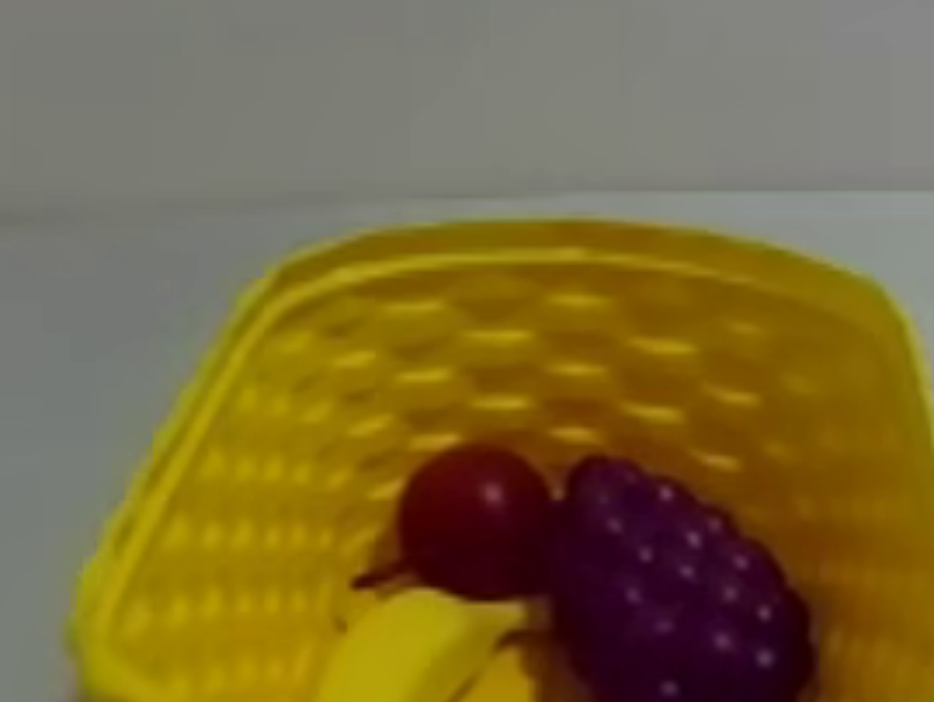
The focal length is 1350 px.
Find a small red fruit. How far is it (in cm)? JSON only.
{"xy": [477, 519], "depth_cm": 39.4}
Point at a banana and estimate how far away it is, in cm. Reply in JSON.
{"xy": [411, 682], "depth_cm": 36.5}
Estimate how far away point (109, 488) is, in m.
0.49
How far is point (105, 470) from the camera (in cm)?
50.2
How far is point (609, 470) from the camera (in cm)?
38.7
